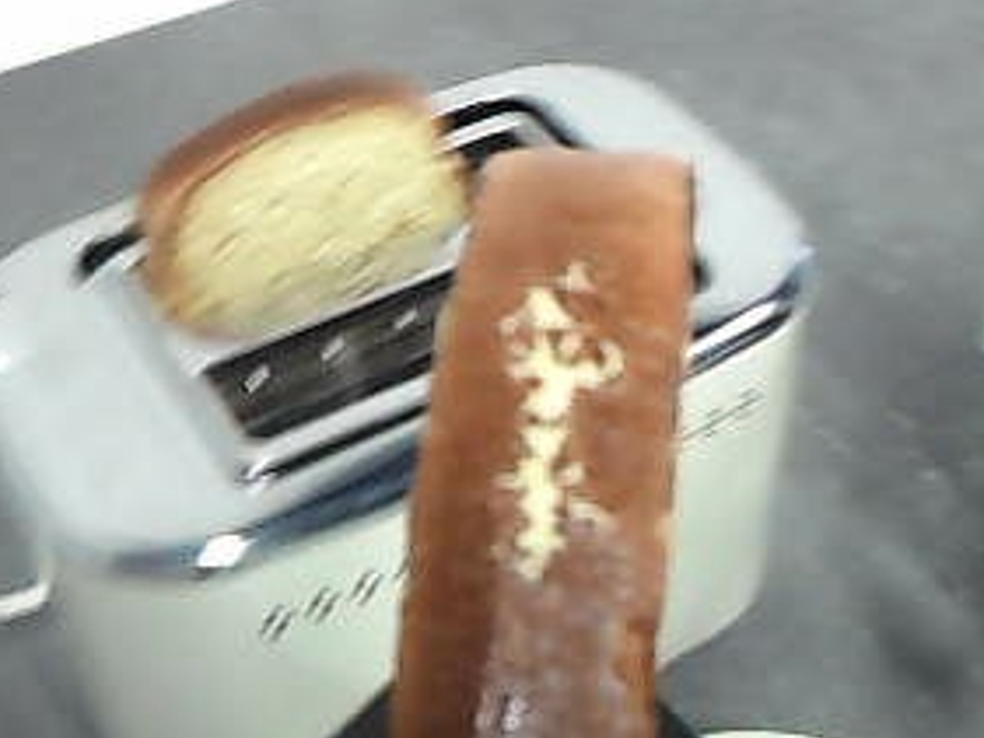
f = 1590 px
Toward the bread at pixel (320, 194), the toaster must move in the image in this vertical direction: up.
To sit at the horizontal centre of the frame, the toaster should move right.
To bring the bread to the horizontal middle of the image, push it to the right.
